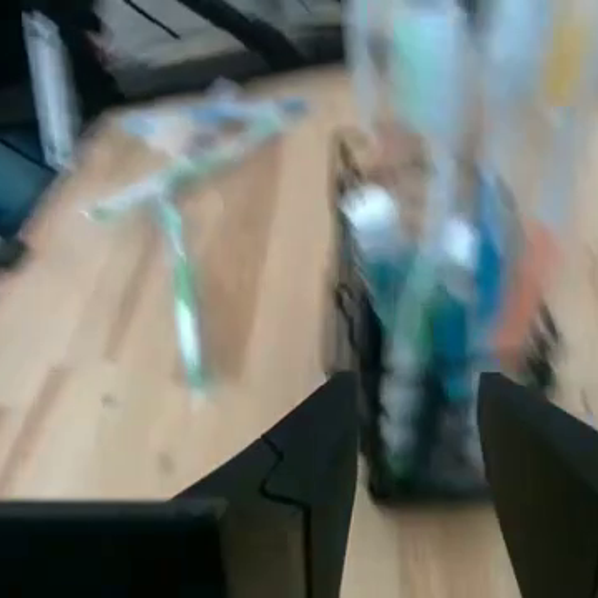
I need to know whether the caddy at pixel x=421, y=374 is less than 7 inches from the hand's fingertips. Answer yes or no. yes
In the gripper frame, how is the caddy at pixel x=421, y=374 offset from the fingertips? right 0.3 inches / down 1.5 inches / forward 3.0 inches
